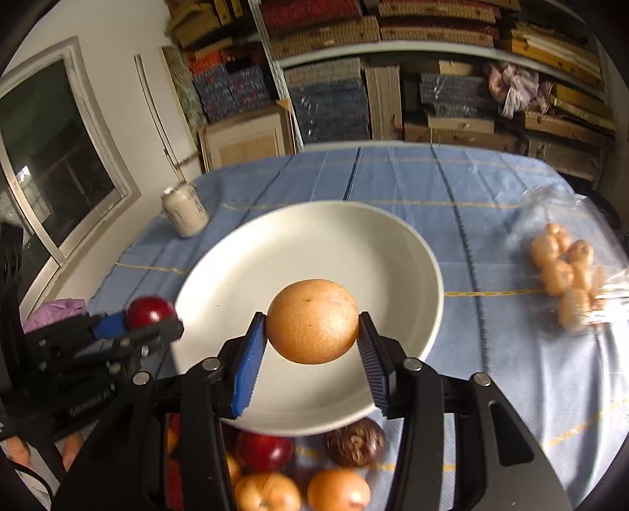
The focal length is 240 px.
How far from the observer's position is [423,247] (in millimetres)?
202

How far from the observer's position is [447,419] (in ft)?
0.42

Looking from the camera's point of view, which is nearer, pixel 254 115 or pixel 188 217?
pixel 188 217

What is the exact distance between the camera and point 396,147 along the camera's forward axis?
46.8 cm

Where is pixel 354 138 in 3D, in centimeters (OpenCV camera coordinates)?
(22.6, -62.9, 114.3)

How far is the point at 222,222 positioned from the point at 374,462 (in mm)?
397

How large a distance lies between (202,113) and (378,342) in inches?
68.35

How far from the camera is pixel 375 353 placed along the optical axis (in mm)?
87

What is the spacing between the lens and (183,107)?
45.07 inches

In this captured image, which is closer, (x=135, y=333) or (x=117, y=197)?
(x=135, y=333)

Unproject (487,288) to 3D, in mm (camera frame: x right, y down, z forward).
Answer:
(176, 30, 193)

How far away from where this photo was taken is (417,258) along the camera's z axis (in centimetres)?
20.5

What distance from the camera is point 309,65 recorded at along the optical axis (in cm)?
91.3

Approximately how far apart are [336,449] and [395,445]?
0.04m

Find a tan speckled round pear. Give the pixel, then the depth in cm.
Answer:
(313, 320), 10.5 cm

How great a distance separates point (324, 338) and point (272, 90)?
4.581ft

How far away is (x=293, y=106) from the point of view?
109.9 cm

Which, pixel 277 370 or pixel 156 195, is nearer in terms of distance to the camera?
pixel 277 370
